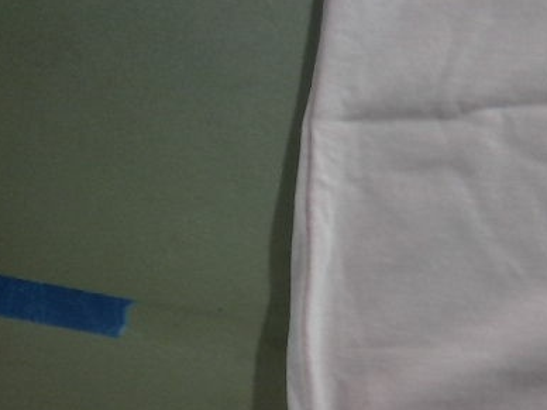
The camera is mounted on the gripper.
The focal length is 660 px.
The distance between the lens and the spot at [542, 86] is 183mm.
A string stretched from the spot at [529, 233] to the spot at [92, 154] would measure 119mm.
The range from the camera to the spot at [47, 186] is 170mm.
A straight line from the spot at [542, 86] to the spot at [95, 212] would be 126mm long.
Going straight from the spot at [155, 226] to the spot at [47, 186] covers 29mm.
